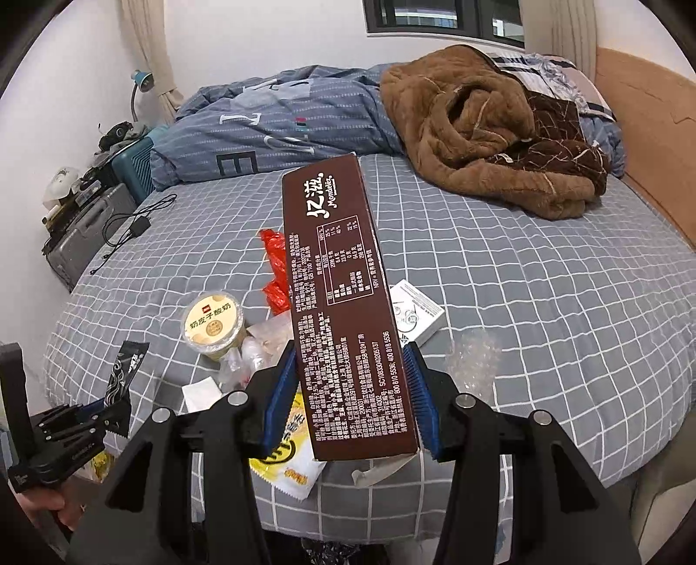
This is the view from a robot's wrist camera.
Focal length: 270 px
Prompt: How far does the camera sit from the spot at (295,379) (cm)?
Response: 10.1 cm

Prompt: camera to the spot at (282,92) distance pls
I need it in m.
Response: 0.734 m

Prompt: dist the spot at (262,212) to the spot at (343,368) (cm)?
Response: 58.0 cm

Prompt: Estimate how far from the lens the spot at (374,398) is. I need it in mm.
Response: 93 mm

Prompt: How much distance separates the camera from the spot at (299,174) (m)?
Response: 0.141 m

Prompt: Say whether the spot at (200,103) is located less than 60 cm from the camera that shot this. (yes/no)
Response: No

